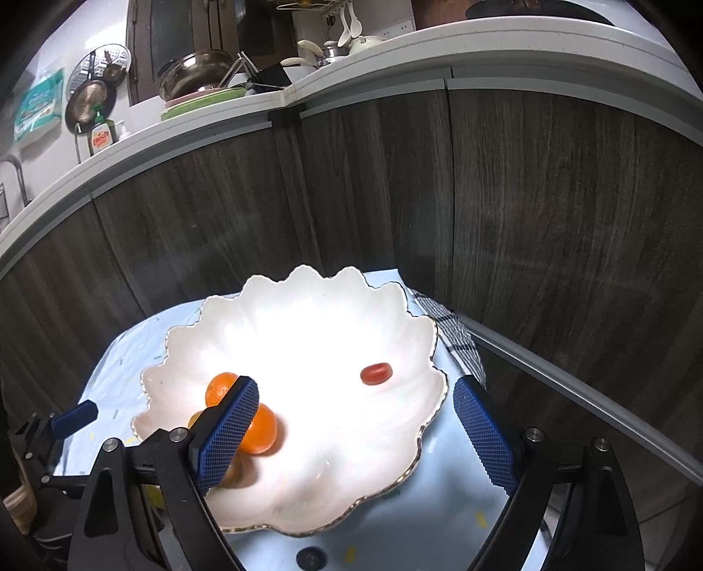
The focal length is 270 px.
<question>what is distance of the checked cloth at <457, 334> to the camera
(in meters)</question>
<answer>0.294 meters</answer>
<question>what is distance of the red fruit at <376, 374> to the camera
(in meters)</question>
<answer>0.243 meters</answer>
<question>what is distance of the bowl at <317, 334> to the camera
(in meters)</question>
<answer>0.313 meters</answer>
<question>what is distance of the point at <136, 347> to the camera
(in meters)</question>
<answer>0.346 meters</answer>
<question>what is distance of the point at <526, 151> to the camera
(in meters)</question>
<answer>0.196 meters</answer>
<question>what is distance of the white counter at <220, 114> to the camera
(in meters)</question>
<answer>0.374 meters</answer>
